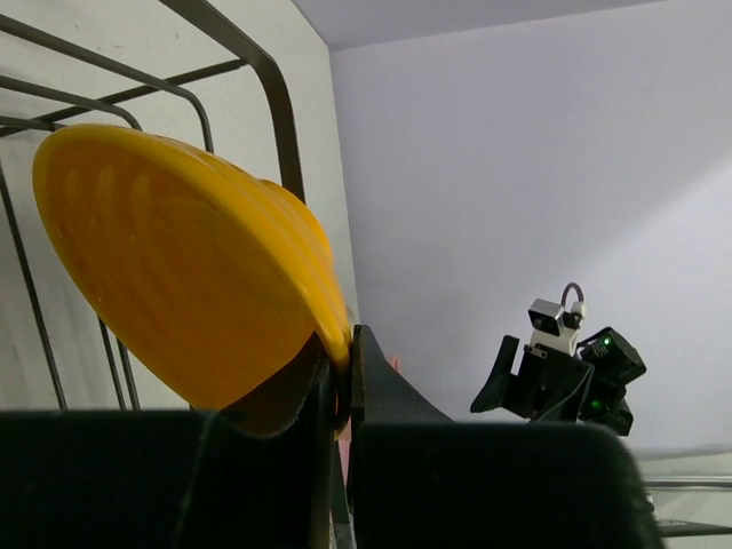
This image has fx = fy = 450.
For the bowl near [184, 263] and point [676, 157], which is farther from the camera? Point [676, 157].
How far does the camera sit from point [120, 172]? 137 millimeters.
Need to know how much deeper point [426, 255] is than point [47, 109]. 796 millimeters.
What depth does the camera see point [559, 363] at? 575 millimeters.
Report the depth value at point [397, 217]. 992 millimeters.
